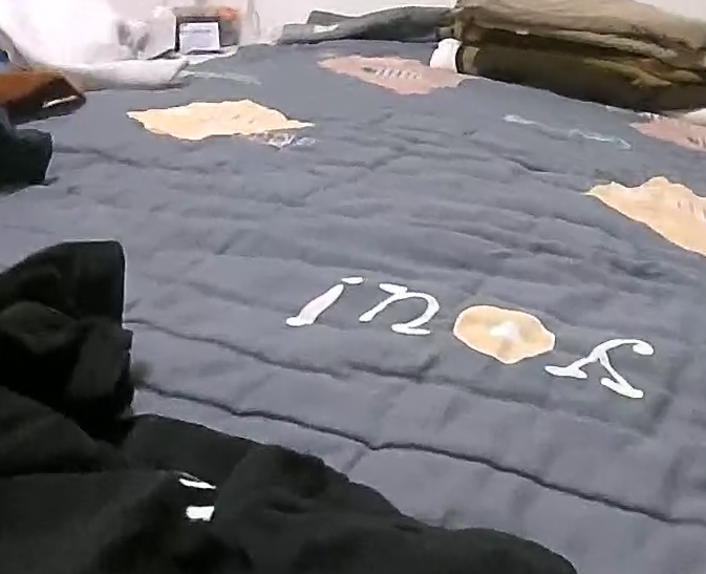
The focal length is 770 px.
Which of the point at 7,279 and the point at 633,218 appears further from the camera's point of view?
the point at 633,218

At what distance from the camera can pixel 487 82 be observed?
1326 millimetres

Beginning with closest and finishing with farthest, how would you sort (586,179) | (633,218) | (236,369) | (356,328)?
(236,369)
(356,328)
(633,218)
(586,179)

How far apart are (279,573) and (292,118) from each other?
857 millimetres

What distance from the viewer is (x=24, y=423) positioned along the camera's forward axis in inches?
8.69

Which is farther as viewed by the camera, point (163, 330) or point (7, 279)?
point (163, 330)

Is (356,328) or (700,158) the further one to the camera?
(700,158)

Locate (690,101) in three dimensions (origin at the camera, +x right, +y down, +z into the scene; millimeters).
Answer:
(584, -352, 1271)

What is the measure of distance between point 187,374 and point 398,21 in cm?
139.4

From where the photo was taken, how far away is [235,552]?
0.488 feet

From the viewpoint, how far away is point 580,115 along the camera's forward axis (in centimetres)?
115.0

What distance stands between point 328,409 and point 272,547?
21.3 centimetres

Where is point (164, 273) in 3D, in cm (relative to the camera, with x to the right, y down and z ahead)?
(-11.8, -1.1, 48.3)

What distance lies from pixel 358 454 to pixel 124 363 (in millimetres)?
107

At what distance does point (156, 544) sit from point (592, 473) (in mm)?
235

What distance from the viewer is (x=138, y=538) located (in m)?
0.14

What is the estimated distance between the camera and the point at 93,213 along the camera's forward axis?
0.58 metres

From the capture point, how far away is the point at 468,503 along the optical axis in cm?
30.6

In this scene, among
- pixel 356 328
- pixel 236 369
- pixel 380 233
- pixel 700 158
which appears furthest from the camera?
pixel 700 158

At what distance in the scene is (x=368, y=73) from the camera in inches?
50.85

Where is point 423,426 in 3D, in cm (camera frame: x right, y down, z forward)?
(3.2, 6.4, 35.3)

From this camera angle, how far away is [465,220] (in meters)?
0.63
